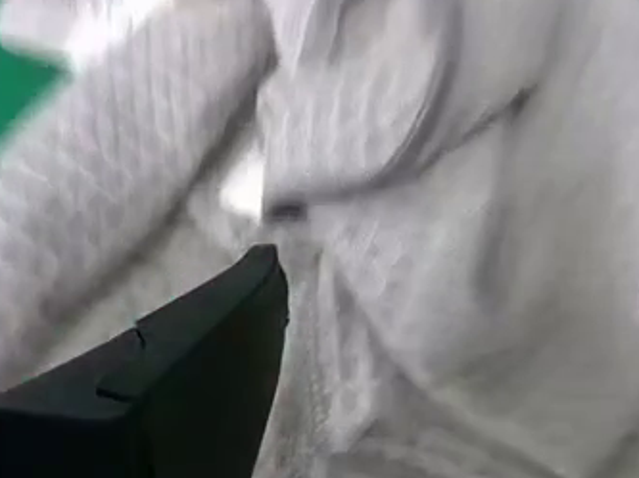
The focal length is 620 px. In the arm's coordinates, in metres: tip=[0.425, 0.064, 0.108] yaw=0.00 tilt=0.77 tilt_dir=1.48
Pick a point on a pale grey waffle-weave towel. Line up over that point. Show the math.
Pale grey waffle-weave towel: at (463, 158)
Going straight down, the gripper lands at: (428, 333)
Error right in the picture ≈ 0.011 m
Error up in the picture ≈ 0.051 m
Picture right, in the arm's axes = (cos(yaw), sin(yaw)) = (cos(0.00), sin(0.00)) = (1.000, 0.000)
Picture up, in the arm's axes = (-sin(yaw), cos(yaw)) = (0.000, 1.000)
Move = error right × picture right + error up × picture up = 0.011 × (1.000, 0.000) + 0.051 × (0.000, 1.000) = (0.011, 0.051) m
Target = tip + move = (0.425, 0.064) + (0.011, 0.051) = (0.436, 0.115) m
Length of the move = √(0.011² + 0.051²) = 0.052 m
Lined up to begin with (within 0.02 m)? 0.052 ≥ 0.02, so no
